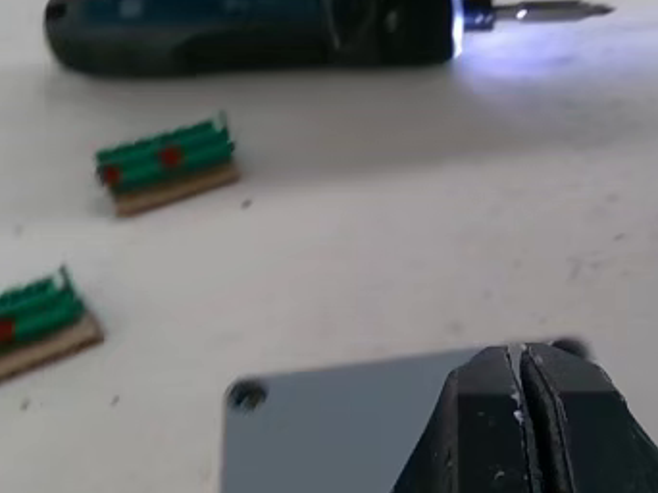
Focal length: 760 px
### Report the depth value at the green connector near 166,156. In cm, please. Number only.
27.0

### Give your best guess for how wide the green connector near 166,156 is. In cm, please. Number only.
1.6

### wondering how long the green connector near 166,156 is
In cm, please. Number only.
4.7

